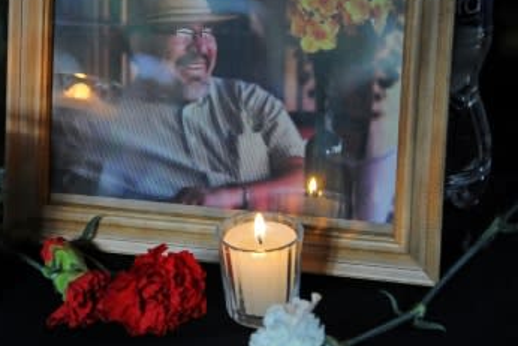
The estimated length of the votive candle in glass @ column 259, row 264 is 6.8 cm.
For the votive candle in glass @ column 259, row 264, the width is 4.7 cm.
